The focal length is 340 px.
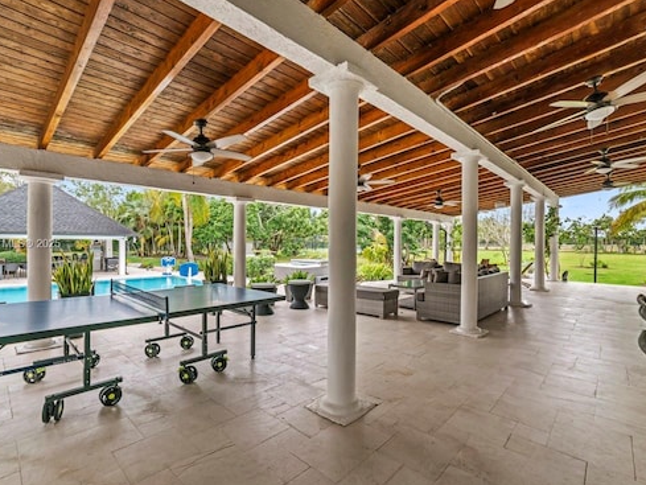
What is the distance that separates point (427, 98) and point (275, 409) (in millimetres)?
3818

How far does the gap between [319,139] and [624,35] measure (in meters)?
3.93

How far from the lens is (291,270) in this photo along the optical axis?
13.6 m

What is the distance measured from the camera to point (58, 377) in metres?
3.82

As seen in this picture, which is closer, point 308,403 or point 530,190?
point 308,403

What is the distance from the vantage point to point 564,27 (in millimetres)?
3146

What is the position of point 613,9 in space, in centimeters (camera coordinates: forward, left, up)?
(290, -242, 194)

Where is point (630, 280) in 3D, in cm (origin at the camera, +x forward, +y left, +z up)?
(1550, -1377, -172)

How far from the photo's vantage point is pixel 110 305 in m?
3.61

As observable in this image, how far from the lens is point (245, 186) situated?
7.55 metres

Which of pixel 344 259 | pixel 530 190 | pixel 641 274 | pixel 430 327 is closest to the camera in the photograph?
pixel 344 259

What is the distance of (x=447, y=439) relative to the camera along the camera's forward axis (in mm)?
2668

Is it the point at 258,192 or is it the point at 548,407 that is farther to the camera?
the point at 258,192

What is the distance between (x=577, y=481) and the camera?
221 cm

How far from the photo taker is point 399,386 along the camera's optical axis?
363 centimetres

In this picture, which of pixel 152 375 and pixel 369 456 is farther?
pixel 152 375

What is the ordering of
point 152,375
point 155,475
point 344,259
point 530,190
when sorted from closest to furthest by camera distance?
1. point 155,475
2. point 344,259
3. point 152,375
4. point 530,190

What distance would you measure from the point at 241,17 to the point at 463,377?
4019 mm

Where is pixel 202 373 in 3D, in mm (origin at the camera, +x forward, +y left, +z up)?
(3993, 1411, -1533)

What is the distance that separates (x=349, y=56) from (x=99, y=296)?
394 cm

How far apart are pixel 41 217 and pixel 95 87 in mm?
2348

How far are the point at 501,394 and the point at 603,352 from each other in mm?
2492

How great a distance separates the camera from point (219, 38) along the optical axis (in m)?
3.31
